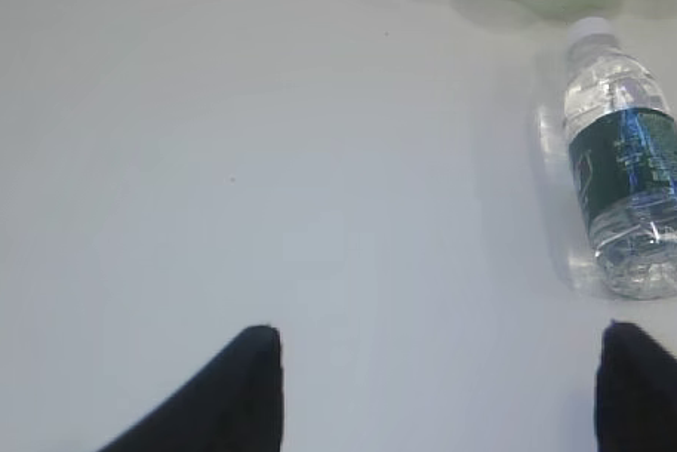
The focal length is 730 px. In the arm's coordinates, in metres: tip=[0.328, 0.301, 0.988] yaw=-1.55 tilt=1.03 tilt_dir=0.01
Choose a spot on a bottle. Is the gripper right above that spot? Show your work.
Bottle: pixel (648, 215)
Spot straight below the gripper: below the picture
Error right in the picture ≈ 0.104 m
Error up in the picture ≈ 0.153 m
Picture right, in the arm's axes = (cos(yaw), sin(yaw)) = (cos(-1.55), sin(-1.55)) = (0.021, -1.000)
Picture up, in the arm's axes = (-sin(yaw), cos(yaw)) = (1.000, 0.021)
Move = error right * picture right + error up * picture up = 0.104 * (0.021, -1.000) + 0.153 * (1.000, 0.021) = (0.155, -0.101) m
Target = tip + move = (0.328, 0.301) + (0.155, -0.101) = (0.483, 0.200) m
Distance to move = sqrt(0.155^2 + (-0.101)^2) = 0.185 m
Lined up (within 0.02 m)? 0.185 >= 0.02, so no
